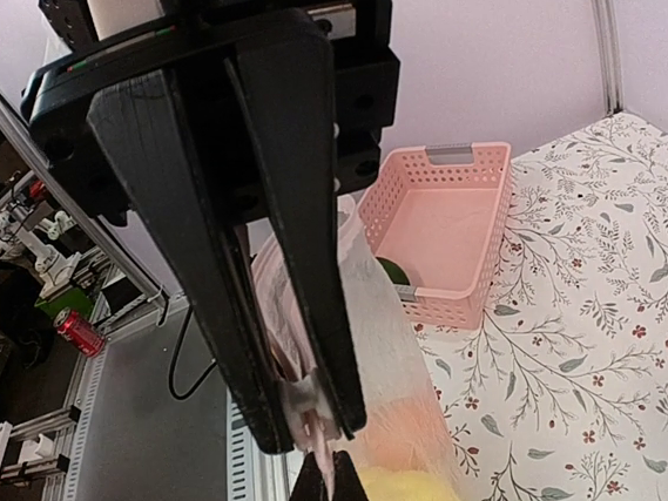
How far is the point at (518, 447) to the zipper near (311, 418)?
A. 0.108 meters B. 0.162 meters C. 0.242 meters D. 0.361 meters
D
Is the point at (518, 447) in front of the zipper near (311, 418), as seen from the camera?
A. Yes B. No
B
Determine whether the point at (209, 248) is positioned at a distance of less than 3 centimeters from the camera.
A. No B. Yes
A
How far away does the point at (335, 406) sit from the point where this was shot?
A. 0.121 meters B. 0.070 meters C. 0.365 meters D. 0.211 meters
B
